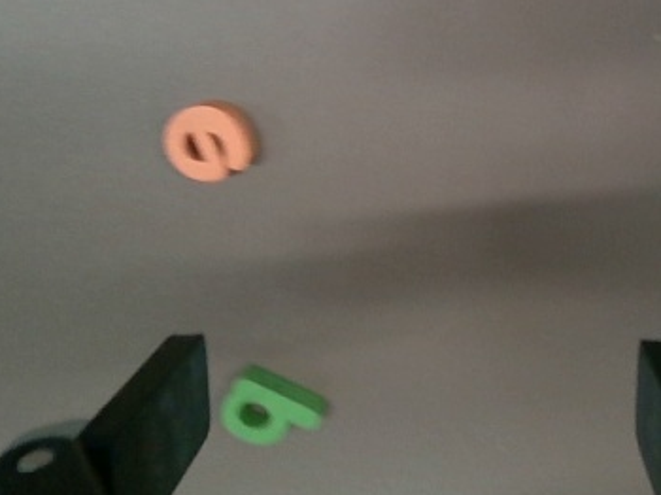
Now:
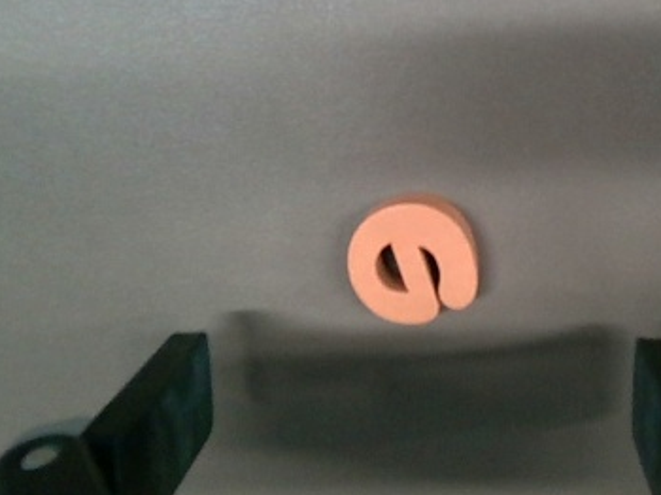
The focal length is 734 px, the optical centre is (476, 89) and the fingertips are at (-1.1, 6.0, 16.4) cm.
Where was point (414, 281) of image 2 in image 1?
[208, 154]
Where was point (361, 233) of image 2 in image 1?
[171, 126]
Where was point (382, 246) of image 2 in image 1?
[185, 135]
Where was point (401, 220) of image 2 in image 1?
[194, 116]
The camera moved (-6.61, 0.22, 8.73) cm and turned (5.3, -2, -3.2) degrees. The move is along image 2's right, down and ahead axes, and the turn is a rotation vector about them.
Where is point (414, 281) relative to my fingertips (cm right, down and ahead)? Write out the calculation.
Match in image 1: (208, 154)
Lens distortion: small
Without the rotation = (208, 154) rotated by (-5.3, 2, 3.2) degrees = (229, 208)
Disparity in x = 229 − 414 = -185 px
Pixels from centre = 229 − 476 = -247 px
Depth = (focal length × move right − pixels from centre × move ahead) ÷ disparity = (734 × (-6.61) − (-247) × 8.73) ÷ (-185) = (-4851.74 − (-2156.31)) ÷ (-185) = -2695.43 ÷ (-185) = 14.6 cm
Right of the camera = (x − centre x) × depth ÷ focal length = (414 − 476) × 14.6 ÷ 734 = -1.2 cm
Down from the camera = (y − centre y) × depth ÷ focal length = (281 − 89) × 14.6 ÷ 734 = 3.8 cm
From the fingertips = (right, down, depth) − fingertips = (-1.2, 3.8, 14.6) − (-1.1, 6.0, 16.4) = (-0.1, -2.2, -1.8) cm
Would the fingertips close on that exact spot? no
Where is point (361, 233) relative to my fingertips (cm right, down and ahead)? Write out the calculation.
Match in image 1: (171, 126)
Lens distortion: small
Without the rotation = (171, 126) rotated by (-5.3, 2, 3.2) degrees = (195, 177)
Disparity in x = 195 − 361 = -166 px
Pixels from centre = 195 − 476 = -281 px
Depth = (focal length × move right − pixels from centre × move ahead) ÷ disparity = (734 × (-6.61) − (-281) × 8.73) ÷ (-166) = (-4851.74 − (-2453.13)) ÷ (-166) = -2398.61 ÷ (-166) = 14.4 cm
Right of the camera = (x − centre x) × depth ÷ focal length = (361 − 476) × 14.4 ÷ 734 = -2.3 cm
Down from the camera = (y − centre y) × depth ÷ focal length = (233 − 89) × 14.4 ÷ 734 = 2.8 cm
From the fingertips = (right, down, depth) − fingertips = (-2.3, 2.8, 14.4) − (-1.1, 6.0, 16.4) = (-1.2, -3.2, -2.0) cm
Would the fingertips close on that exact spot? no
